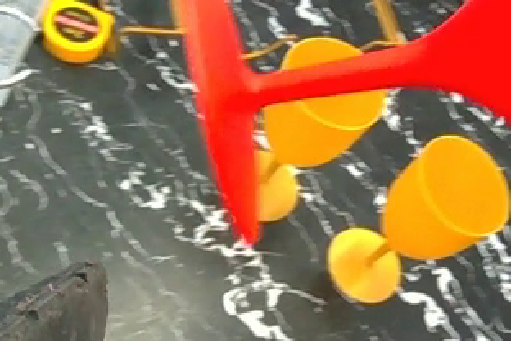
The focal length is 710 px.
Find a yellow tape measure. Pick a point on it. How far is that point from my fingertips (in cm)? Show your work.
Where the fingertips would meet: pixel (311, 281), depth ≈ 14.9 cm
Yellow tape measure: pixel (76, 28), depth ≈ 63.0 cm
Forward = object depth − fingertip depth = 63.0 − 14.9 = 48.1 cm
Right of the fingertips ≈ -21.8 cm
Down from the fingertips ≈ -16.8 cm
Distance = √(forward² + right² + down²) = √(48.1² + (-21.8)² + (-16.8)²) = 55.4 cm
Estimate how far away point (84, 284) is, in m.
0.138
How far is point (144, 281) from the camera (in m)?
0.573
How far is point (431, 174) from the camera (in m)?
0.573
